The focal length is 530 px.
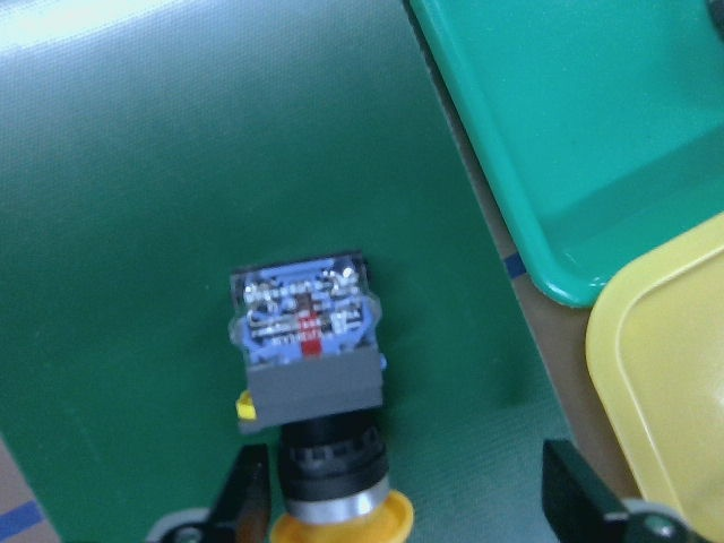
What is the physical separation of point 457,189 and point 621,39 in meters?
0.136

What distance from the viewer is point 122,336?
0.473 ft

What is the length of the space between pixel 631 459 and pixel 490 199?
0.122m

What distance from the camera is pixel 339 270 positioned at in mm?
132

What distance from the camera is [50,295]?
0.140 meters

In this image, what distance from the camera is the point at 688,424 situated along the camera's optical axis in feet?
0.817

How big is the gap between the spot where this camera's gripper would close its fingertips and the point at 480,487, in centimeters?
2.6

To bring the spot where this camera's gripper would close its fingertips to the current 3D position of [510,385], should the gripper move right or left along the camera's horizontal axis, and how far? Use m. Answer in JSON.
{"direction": "right", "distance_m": 0.033}

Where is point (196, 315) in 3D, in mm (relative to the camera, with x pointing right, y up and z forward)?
(-47, -12, 147)

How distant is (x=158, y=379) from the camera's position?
0.481 feet

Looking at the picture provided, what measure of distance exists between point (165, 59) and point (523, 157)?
0.149 meters

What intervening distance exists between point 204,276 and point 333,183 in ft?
0.146

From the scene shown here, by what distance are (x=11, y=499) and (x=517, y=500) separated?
199 mm

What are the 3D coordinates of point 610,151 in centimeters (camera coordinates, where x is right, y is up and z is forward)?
(10.8, 5.3, 23.2)

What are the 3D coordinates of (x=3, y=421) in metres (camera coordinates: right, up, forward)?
(-0.097, -0.040, 0.141)

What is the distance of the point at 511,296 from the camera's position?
0.159 m

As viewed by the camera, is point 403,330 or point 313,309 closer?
point 313,309

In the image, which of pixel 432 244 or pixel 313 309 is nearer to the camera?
pixel 313 309

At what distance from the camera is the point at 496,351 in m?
0.160

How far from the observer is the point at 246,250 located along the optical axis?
147 mm

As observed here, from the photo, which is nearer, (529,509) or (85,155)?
(85,155)

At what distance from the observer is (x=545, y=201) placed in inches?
9.02

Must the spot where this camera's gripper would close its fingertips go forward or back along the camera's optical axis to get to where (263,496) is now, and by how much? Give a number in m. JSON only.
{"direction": "back", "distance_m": 0.021}

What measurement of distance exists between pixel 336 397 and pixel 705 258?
0.566 ft

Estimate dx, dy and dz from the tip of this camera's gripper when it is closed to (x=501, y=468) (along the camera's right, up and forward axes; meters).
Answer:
(0.031, -0.004, 0.004)
